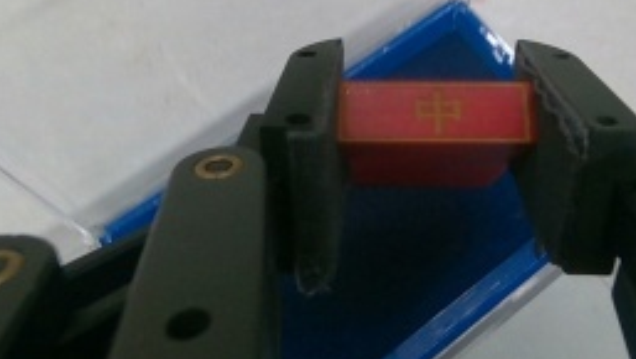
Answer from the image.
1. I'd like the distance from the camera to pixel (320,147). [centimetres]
~8.1 centimetres
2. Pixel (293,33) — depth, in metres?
~0.191 metres
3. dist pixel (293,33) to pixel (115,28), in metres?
~0.063 metres
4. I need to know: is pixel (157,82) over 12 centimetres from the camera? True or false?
true
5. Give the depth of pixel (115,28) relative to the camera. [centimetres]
~19.8 centimetres
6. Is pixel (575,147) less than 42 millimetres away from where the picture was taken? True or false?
false
